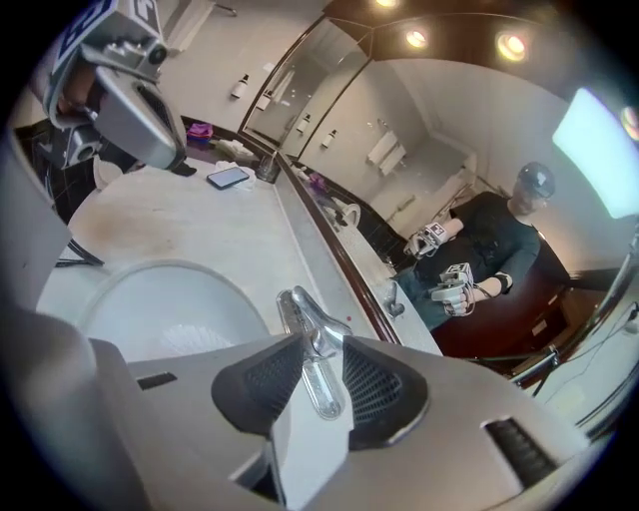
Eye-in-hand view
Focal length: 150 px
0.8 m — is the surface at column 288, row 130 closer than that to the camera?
No

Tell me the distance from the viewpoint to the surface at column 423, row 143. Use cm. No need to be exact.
Estimated at 132 cm.

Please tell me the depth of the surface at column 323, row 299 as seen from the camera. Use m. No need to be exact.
I'd estimate 0.37 m.

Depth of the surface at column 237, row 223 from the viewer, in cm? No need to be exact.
Depth: 39 cm.

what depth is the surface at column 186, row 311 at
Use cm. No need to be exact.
Maybe 18 cm.

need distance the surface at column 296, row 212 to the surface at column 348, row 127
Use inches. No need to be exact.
About 45 in, straight-line.

